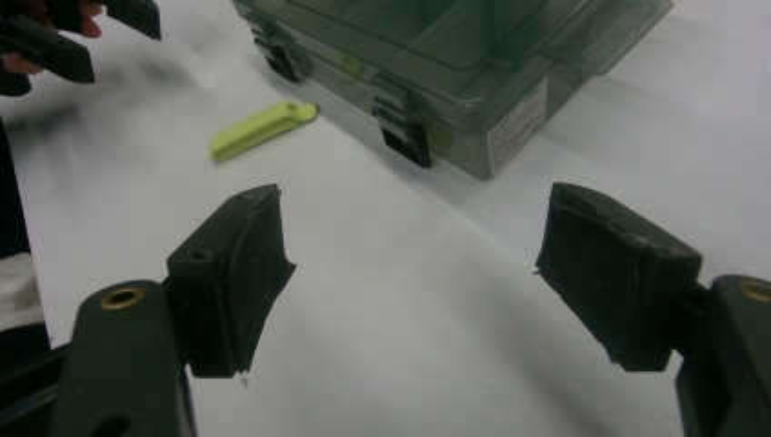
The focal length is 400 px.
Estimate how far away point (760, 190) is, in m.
0.132
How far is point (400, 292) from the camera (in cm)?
15.2
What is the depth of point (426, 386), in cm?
13.1
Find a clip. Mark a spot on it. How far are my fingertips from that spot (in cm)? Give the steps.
Where the fingertips would meet: at (416, 241), depth ≈ 11.2 cm
Clip: at (260, 130), depth ≈ 21.8 cm
Forward = object depth - fingertip depth = 21.8 - 11.2 = 10.6 cm
Right of the fingertips ≈ -7.7 cm
Down from the fingertips ≈ -5.5 cm
Total distance = sqrt(forward^2 + right^2 + down^2) = sqrt(10.6^2 + (-7.7)^2 + (-5.5)^2) = 14.2 cm
